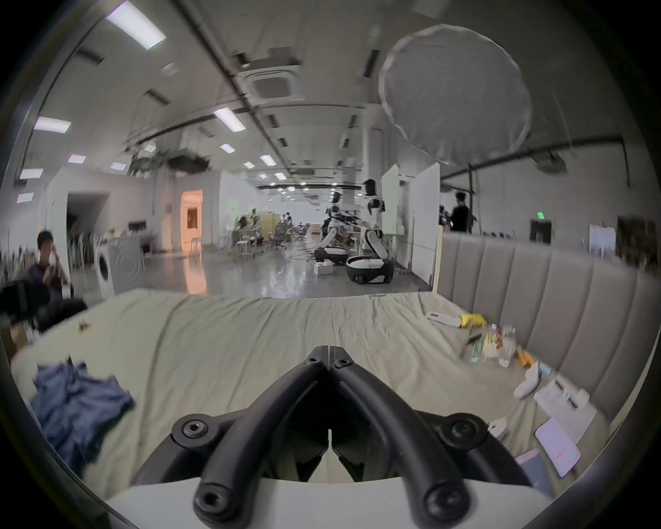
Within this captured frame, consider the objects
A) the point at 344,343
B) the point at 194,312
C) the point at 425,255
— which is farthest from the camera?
the point at 425,255

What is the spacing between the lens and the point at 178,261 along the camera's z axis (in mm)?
4480

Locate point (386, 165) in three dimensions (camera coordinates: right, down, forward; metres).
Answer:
(1.811, -3.225, 5.673)

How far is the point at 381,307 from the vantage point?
2.799ft

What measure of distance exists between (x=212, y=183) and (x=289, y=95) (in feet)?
15.92

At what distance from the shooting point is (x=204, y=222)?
601.7 cm

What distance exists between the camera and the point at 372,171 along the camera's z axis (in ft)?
18.65

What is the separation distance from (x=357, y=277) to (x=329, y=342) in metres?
2.30

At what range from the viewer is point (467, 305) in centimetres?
73.1

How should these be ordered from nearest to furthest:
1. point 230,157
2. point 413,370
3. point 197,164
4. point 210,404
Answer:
point 210,404
point 413,370
point 197,164
point 230,157

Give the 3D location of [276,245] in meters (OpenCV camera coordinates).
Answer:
(-1.835, -0.646, 6.450)

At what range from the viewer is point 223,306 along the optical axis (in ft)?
2.68

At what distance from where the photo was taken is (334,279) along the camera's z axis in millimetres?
3159

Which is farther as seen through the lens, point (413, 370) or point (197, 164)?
point (197, 164)

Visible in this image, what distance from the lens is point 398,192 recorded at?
3.58 metres

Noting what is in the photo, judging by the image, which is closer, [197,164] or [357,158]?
[197,164]

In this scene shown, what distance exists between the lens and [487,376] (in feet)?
1.14

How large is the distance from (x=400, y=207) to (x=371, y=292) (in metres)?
2.32

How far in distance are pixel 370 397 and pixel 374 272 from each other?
2772 millimetres

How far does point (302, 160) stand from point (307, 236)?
3.32 meters

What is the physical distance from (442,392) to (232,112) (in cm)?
519.9

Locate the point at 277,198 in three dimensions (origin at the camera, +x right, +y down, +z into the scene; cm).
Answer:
(-204.2, -256.4, 712.7)

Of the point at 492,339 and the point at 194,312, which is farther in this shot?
the point at 194,312
